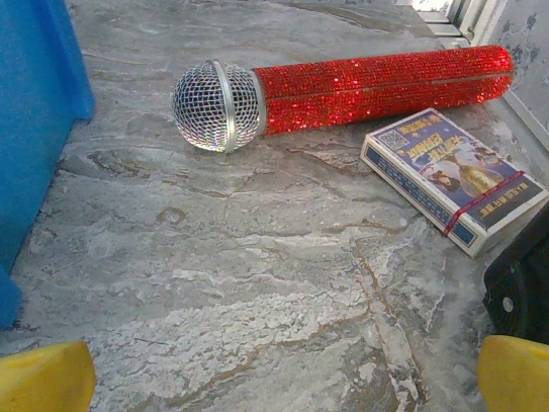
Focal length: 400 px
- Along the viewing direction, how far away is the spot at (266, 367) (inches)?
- about 6.3in
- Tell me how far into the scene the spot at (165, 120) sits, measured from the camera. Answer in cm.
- about 25.8cm
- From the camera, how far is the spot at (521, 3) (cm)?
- about 38.6cm
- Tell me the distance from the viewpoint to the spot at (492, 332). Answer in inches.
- about 6.9in
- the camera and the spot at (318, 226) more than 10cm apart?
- yep
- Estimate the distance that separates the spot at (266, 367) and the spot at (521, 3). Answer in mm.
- about 430mm
